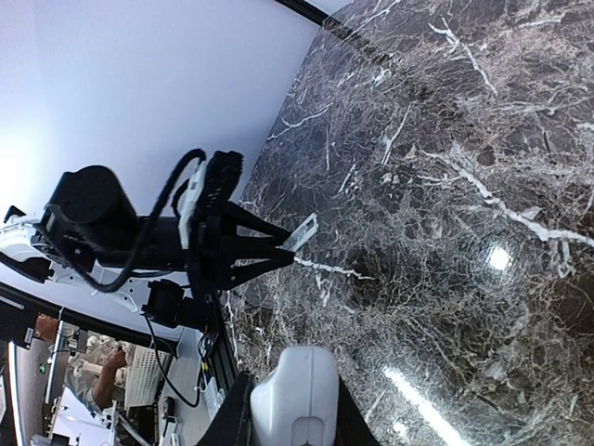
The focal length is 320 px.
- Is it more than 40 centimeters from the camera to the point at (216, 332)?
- yes
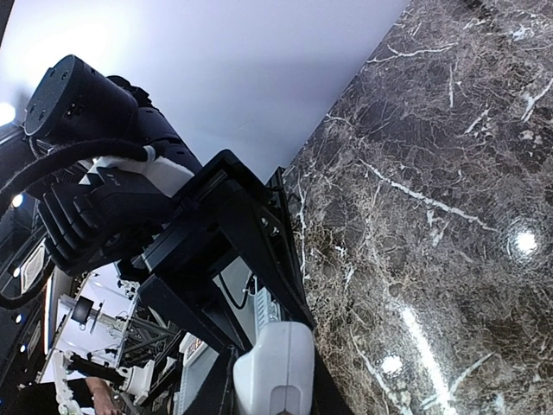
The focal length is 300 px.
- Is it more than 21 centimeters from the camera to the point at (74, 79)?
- no
